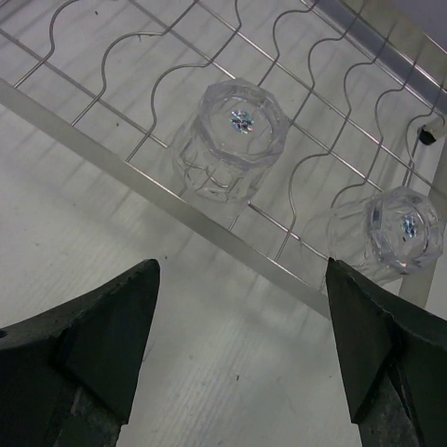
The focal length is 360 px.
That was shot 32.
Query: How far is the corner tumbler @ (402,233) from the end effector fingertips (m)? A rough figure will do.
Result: Around 0.10 meters
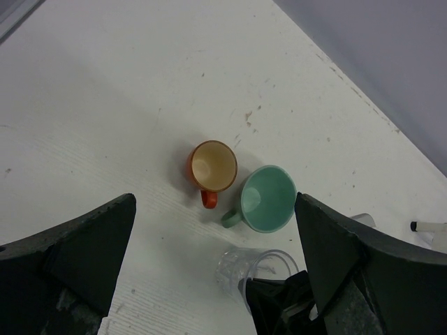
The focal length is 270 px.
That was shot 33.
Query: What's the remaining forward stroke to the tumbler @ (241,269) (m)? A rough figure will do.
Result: Around 0.05 meters
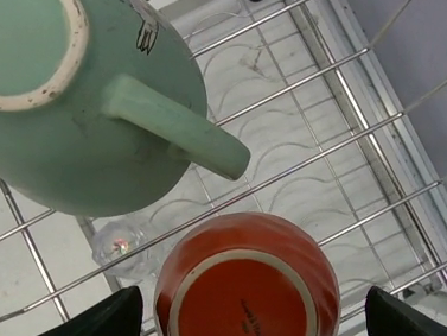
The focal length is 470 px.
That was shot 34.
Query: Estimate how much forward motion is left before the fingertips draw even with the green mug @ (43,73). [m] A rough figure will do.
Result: Around 0.02 meters
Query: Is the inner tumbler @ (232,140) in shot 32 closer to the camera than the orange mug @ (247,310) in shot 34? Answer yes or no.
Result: No
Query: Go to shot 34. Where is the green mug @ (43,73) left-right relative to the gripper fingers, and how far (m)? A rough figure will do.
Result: 0.05 meters left
